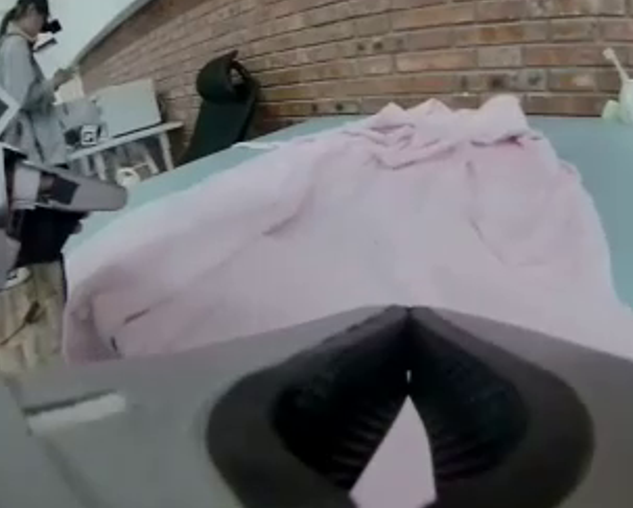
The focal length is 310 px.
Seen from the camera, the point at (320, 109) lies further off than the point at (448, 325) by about 90 cm.
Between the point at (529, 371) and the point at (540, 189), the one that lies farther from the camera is the point at (540, 189).
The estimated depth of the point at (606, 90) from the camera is 44 cm.
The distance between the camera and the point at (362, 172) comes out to 45 cm.
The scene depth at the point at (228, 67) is 94 cm.
